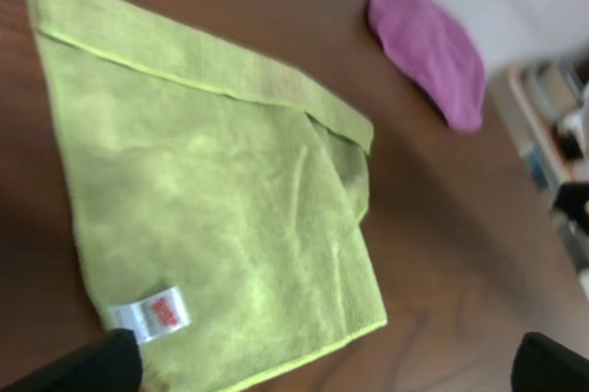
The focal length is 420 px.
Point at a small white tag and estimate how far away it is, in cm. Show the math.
Position in the image: (153, 317)
Edges: (144, 299), (156, 336)
Size in pixels = √((156 − 144)² + (336 − 299)²) = 39 px
Real size ≈ 2.0 cm
Distance from the camera = focal length × real size ÷ size in pixels = 420 × 2.0 ÷ 39 = 21.5 cm
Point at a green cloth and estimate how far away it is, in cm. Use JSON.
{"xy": [212, 146], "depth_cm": 28.1}
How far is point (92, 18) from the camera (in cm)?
24.4
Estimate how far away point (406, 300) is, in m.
0.383
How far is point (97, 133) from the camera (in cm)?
23.0
